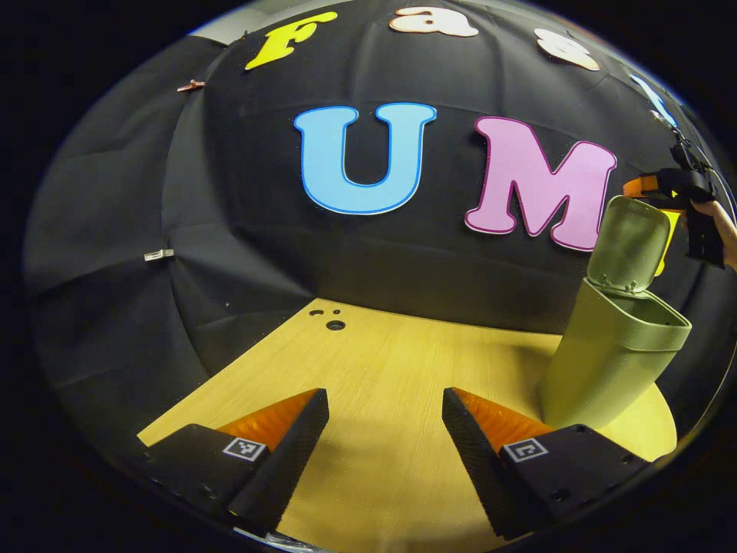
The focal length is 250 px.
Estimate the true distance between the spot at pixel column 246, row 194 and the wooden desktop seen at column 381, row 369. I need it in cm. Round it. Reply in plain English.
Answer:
The wooden desktop seen at column 381, row 369 lies at a distance from the spot at pixel column 246, row 194 of about 65 centimeters.
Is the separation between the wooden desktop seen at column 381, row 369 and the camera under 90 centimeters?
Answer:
Yes
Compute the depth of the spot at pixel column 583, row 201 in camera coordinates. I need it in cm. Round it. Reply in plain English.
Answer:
The spot at pixel column 583, row 201 appears at a camera distance of 38 centimeters.
